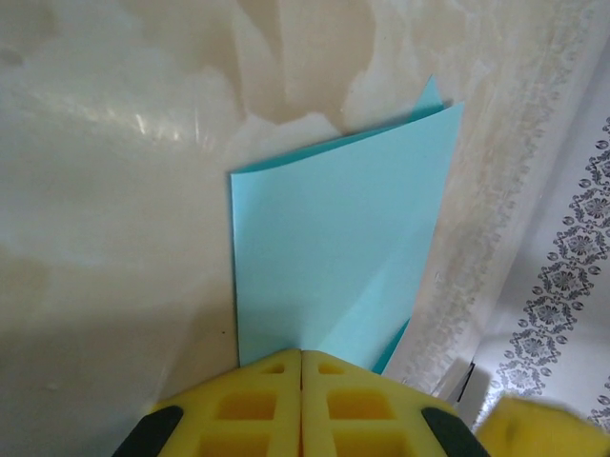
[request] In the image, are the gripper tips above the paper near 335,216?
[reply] no
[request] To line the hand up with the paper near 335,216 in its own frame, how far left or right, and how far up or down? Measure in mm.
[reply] 8 to the right / 36 up
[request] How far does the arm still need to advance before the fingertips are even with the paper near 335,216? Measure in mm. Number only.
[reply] 12
